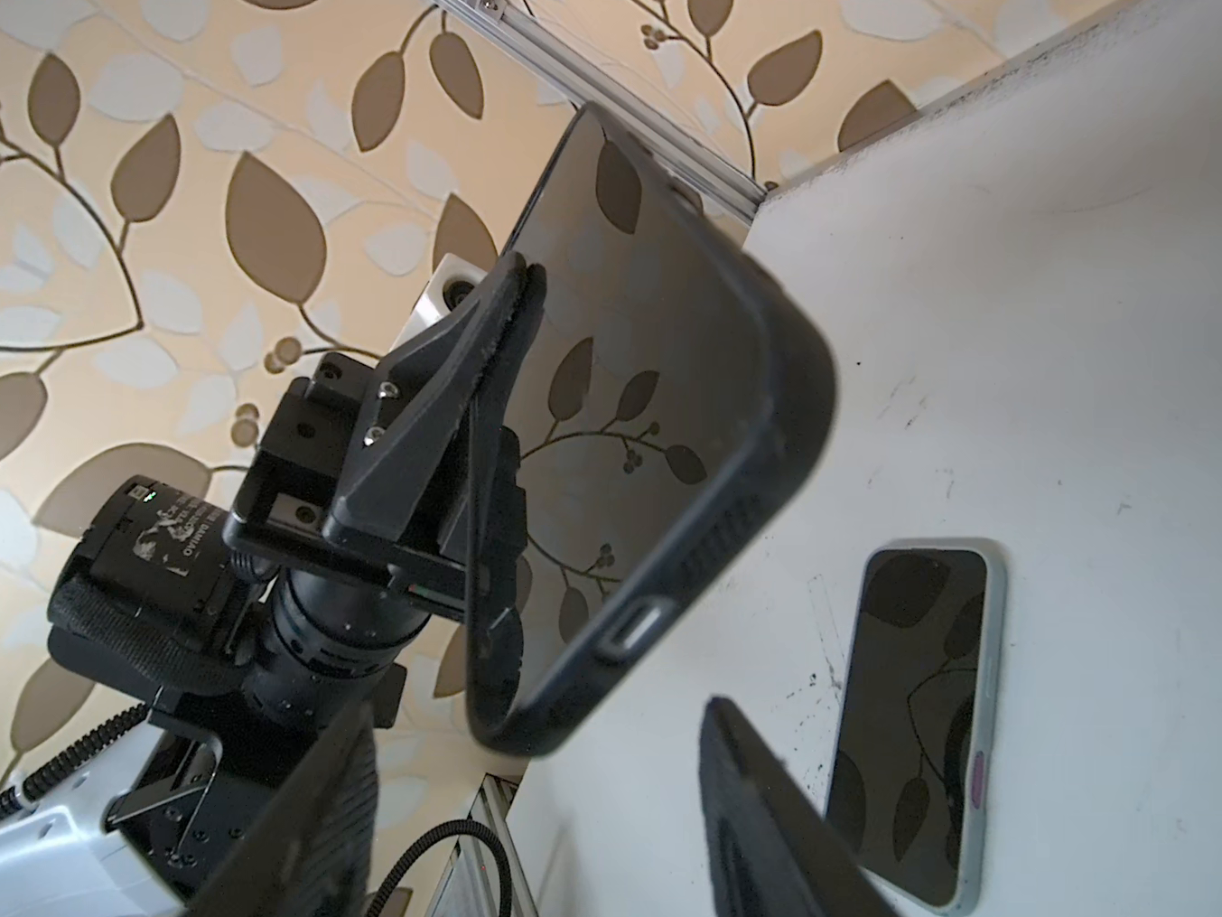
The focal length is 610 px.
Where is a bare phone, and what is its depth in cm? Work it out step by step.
Position in the image: (916, 725)
Edge pixels: (840, 719), (991, 733)
Apparent span = √((991 − 840)² + (733 − 719)²) = 152 px
True span ≈ 7.1 cm
Distance = focal length × true span / apparent span = 610 × 7.1 / 152 = 28.5 cm
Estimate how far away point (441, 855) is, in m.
0.677
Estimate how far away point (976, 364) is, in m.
0.365
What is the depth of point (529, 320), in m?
0.148
